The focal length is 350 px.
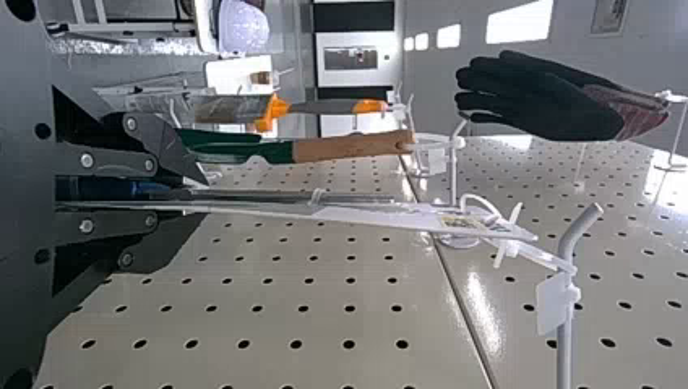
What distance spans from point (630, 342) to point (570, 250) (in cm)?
12.3

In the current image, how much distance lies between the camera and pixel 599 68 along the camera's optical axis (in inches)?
68.45

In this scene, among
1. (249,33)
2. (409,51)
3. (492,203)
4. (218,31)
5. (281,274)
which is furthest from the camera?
(409,51)

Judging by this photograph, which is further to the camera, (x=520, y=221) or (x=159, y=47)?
(x=159, y=47)

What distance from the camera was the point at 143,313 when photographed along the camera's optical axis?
218 mm

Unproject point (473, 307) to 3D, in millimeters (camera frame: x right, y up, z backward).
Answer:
(76, -71, -218)

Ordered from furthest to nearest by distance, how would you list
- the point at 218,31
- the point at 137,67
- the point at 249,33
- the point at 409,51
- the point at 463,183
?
1. the point at 409,51
2. the point at 137,67
3. the point at 249,33
4. the point at 218,31
5. the point at 463,183

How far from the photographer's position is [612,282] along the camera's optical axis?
0.233m

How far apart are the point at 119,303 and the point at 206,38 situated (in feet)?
5.020

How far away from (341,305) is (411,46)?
3950mm

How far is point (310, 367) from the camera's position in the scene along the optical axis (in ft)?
0.586

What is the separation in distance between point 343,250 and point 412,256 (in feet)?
0.182

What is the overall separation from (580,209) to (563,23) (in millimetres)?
2111

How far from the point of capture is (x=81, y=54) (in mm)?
1859

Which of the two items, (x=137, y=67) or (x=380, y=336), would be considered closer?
(x=380, y=336)

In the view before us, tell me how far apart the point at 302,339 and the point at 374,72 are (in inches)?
166.83

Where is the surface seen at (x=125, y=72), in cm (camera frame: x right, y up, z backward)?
(-135.0, 73.0, -210.8)

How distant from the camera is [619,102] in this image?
1.250 ft

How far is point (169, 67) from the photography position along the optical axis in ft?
8.066

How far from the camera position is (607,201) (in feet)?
1.150

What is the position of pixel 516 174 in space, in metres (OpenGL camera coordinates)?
(0.207, 0.023, -0.434)

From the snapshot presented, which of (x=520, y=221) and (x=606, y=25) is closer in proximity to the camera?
(x=520, y=221)

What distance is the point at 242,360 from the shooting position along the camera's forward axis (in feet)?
0.601
